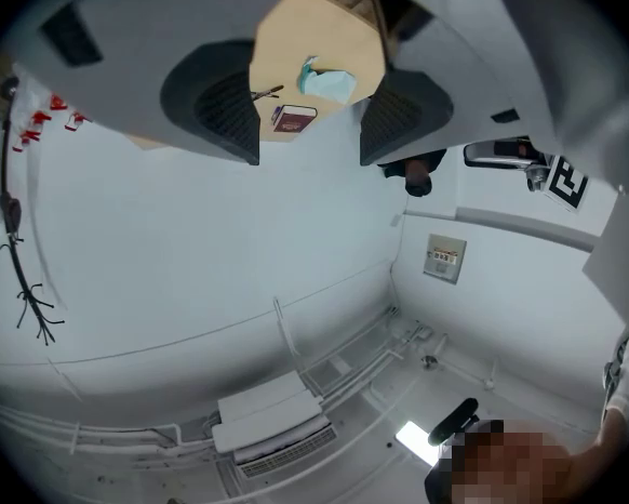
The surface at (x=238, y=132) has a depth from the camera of six centimetres.
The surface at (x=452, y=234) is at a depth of one hundred forty-eight centimetres.
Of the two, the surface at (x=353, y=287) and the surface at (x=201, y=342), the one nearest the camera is the surface at (x=201, y=342).
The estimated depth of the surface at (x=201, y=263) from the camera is ninety-seven centimetres.
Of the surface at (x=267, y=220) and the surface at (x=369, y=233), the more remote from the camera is the surface at (x=369, y=233).
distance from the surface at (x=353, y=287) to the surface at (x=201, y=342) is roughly one hundred sixty-three centimetres
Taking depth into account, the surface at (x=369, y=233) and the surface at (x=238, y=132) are one hundred eighty-four centimetres apart.
